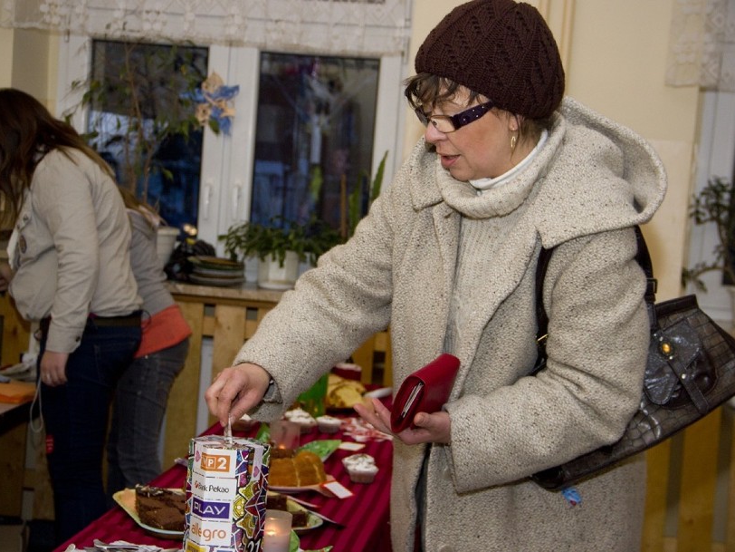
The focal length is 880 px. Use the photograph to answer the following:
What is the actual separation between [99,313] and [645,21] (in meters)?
2.10

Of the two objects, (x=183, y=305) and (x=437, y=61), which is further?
(x=183, y=305)

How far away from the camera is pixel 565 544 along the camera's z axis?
1.42m

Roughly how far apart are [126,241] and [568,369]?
74.2 inches

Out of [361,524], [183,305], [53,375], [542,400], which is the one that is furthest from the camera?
[183,305]

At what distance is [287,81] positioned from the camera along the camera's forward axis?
399 centimetres

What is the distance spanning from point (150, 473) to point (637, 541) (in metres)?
1.93

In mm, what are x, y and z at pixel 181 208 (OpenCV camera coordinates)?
(-863, -315, 4082)

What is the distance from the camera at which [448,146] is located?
54.4 inches

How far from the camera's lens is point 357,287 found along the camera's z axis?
1569 millimetres

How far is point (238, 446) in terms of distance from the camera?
43.4 inches

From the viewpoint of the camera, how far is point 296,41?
146 inches

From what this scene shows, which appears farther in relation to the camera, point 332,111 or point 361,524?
point 332,111

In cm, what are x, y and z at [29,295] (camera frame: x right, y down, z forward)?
(-106, 6, 275)

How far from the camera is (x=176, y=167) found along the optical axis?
13.3ft

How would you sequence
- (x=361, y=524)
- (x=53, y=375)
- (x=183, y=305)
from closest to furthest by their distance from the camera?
1. (x=361, y=524)
2. (x=53, y=375)
3. (x=183, y=305)

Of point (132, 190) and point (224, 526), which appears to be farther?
point (132, 190)

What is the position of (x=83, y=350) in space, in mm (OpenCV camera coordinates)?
(-877, 229, 2719)

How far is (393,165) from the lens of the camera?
156 inches

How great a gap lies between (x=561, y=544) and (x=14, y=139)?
6.77ft

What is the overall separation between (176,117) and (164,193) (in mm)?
382

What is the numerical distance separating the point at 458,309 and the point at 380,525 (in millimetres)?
643

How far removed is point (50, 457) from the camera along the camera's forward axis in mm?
2729
